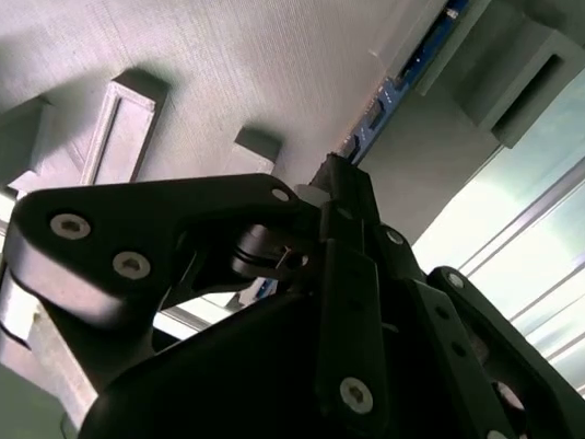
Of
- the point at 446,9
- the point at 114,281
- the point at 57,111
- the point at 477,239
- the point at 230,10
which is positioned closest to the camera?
the point at 114,281

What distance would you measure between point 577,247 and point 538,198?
0.04m

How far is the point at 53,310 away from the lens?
7.4 cm

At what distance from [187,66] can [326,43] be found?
5.1 cm

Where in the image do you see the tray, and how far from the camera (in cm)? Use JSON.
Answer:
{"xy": [180, 44], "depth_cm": 15.3}

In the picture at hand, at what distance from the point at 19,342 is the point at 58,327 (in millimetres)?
16

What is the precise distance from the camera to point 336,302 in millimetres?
83

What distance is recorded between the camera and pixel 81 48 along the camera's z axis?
157 mm

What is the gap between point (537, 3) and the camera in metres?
0.14

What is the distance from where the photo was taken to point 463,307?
0.363 feet

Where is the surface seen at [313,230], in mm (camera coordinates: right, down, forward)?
(6, 3, 117)

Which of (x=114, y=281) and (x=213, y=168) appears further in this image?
(x=213, y=168)

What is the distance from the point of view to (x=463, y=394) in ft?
0.24

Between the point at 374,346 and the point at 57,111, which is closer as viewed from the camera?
the point at 374,346

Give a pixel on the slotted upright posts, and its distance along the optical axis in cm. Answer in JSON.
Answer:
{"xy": [442, 22], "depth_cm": 12.4}

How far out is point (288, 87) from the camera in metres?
0.16

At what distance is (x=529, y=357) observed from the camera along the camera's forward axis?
0.329ft

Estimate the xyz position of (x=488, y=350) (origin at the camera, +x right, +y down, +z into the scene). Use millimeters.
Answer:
(48, 32, 105)

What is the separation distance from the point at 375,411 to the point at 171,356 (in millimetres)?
33
